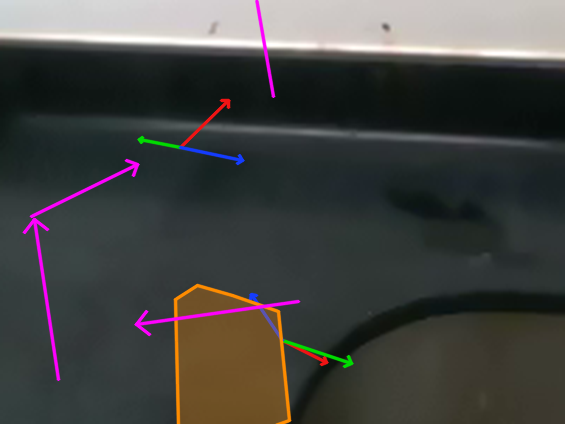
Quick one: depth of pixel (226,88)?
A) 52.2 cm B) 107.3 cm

A

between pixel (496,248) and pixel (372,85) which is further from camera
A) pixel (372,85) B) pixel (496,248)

A

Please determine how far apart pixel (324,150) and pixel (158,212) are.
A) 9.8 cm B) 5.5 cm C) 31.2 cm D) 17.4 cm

A

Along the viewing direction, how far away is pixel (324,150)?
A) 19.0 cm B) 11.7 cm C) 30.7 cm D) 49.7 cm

D

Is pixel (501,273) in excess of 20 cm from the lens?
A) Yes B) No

A

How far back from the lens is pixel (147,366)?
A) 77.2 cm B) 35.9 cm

B

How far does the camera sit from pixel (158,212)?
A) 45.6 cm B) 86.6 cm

A

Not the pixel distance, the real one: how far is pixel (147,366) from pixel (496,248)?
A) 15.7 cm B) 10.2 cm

A

